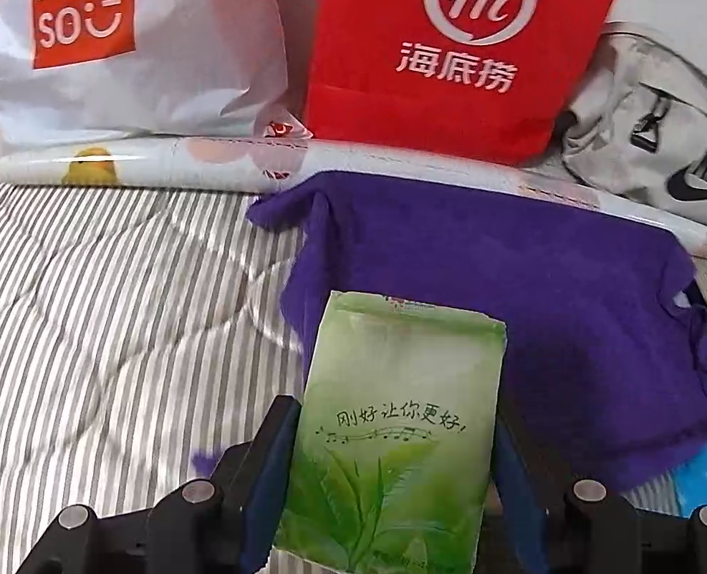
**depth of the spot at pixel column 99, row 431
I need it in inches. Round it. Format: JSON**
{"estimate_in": 8}

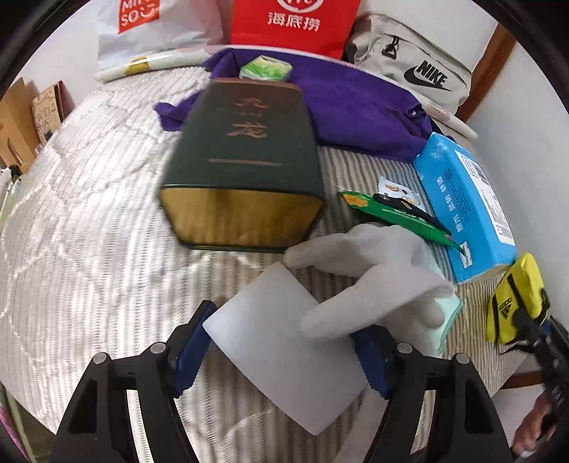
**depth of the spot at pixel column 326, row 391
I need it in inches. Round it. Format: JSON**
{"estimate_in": 3}

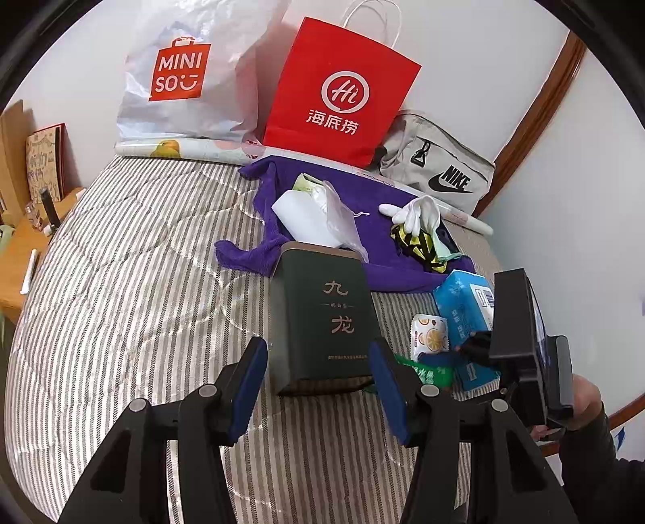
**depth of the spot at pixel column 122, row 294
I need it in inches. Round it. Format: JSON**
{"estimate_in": 7}

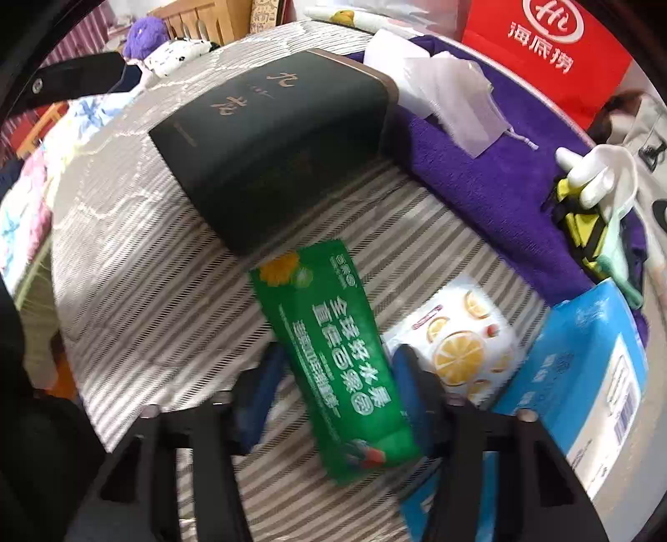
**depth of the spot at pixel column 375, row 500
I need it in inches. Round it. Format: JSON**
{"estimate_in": 4}

